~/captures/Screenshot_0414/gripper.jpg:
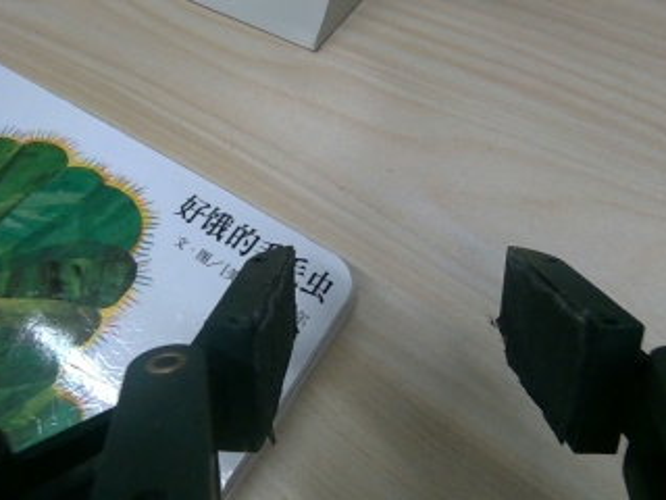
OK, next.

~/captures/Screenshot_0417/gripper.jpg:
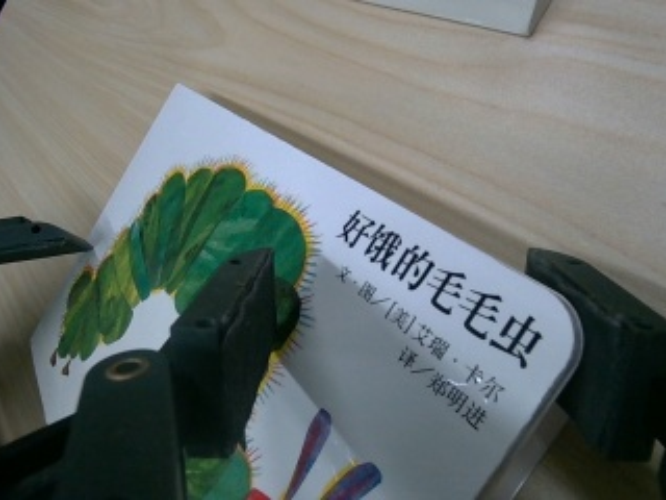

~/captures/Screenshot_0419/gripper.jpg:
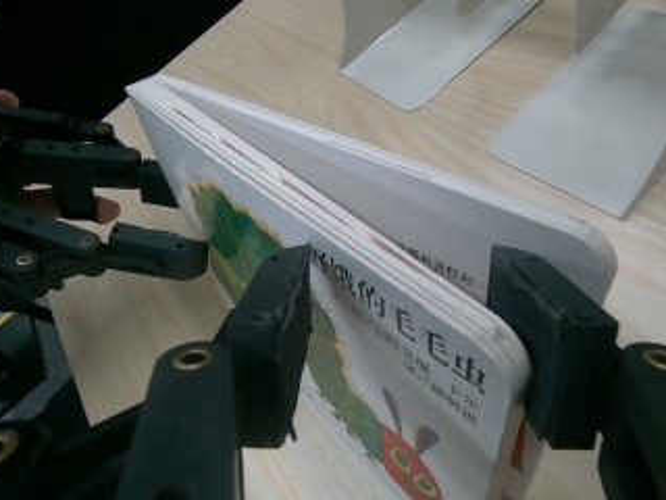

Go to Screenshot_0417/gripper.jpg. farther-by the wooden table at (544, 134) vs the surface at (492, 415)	1.8 inches
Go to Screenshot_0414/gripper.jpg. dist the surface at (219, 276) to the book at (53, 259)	1.9 inches
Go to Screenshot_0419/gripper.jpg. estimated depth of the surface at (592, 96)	9.6 inches
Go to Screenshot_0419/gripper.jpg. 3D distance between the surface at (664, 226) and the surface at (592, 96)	3.5 inches
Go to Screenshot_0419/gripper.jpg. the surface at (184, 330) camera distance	11.0 inches
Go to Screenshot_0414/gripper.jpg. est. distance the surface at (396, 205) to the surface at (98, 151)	3.7 inches
